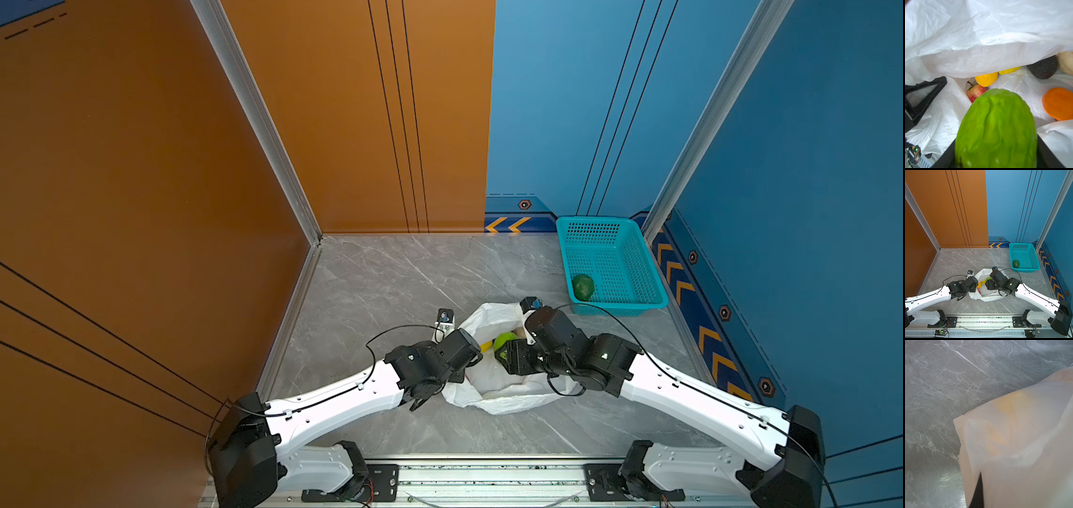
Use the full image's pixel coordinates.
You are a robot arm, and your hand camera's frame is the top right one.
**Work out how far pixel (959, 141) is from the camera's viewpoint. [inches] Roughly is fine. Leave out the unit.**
3

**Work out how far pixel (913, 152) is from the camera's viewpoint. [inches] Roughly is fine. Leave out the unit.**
16

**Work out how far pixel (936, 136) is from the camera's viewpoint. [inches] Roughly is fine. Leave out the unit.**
7

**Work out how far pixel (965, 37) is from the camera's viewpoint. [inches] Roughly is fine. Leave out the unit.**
3

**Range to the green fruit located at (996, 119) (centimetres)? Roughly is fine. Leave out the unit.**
6

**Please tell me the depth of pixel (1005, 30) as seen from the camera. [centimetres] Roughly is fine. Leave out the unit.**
6

